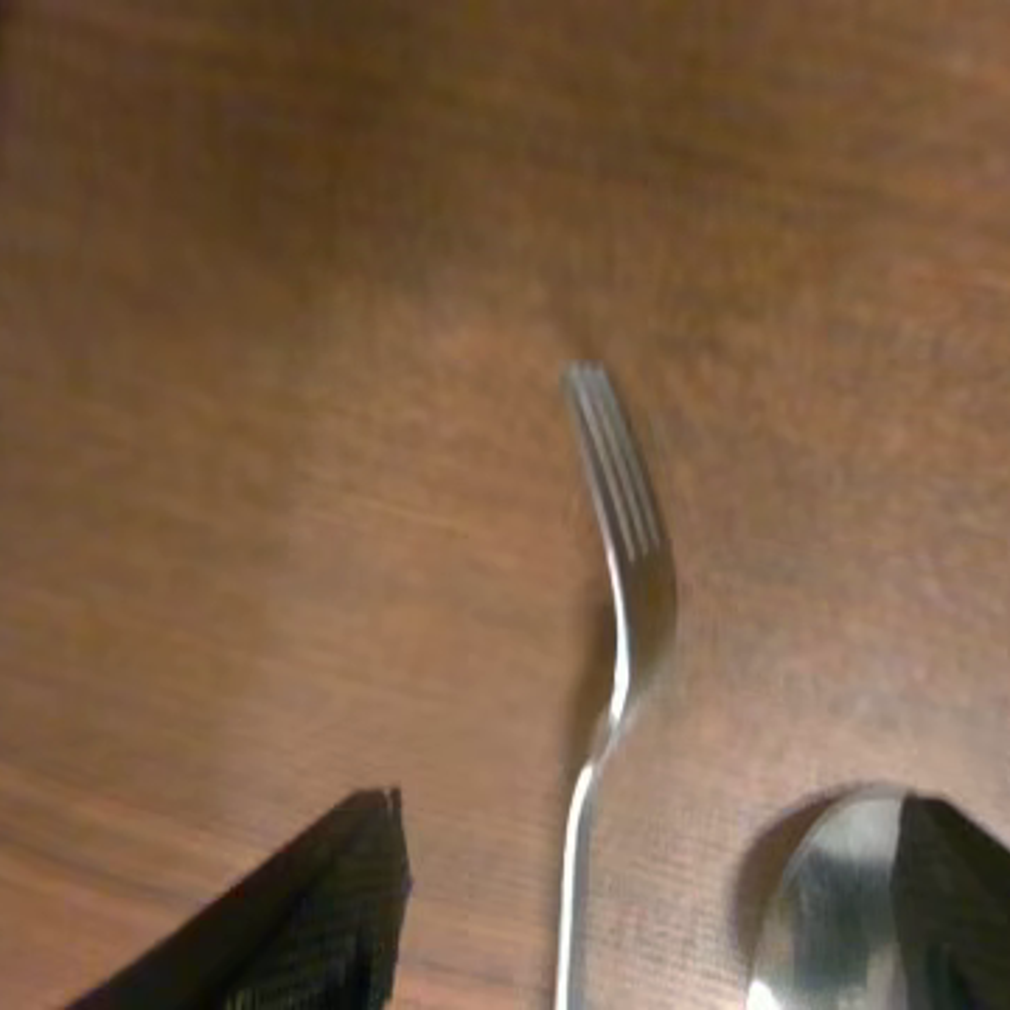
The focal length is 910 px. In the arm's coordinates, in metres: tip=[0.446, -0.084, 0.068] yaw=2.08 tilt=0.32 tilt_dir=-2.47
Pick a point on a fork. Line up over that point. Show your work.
Fork: pixel (638, 551)
Spot straight below the gripper: (662, 641)
Gap right in the picture ~ -0.005 m
Gap up in the picture ~ 0.018 m
Picture right, in the arm's axes = (cos(yaw), sin(yaw)) = (cos(2.08), sin(2.08)) = (-0.487, 0.873)
Picture up, in the arm's axes = (-sin(yaw), cos(yaw)) = (-0.873, -0.487)
Move = gap right * picture right + gap up * picture up = -0.005 * (-0.487, 0.873) + 0.018 * (-0.873, -0.487) = (-0.013, -0.013) m
Target = tip + move = (0.446, -0.084) + (-0.013, -0.013) = (0.433, -0.097) m
Length of the move = sqrt((-0.013)**2 + (-0.013)**2) = 0.018 m
Lined up before moving (within 0.02 m)? 0.018 < 0.02, so yes
